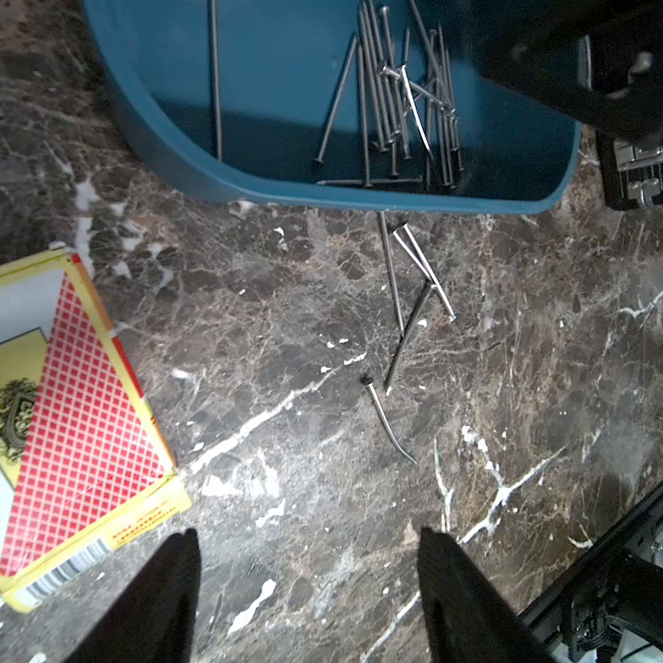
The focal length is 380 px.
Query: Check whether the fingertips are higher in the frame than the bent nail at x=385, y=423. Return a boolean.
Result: false
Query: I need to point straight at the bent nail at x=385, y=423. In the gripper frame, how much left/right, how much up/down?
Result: right: 4.6 centimetres, then down: 6.6 centimetres
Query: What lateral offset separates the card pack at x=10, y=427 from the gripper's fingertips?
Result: left: 10.0 centimetres
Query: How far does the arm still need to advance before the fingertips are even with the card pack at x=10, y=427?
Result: approx. 3.8 centimetres
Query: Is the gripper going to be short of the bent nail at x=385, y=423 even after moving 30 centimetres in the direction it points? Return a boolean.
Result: false
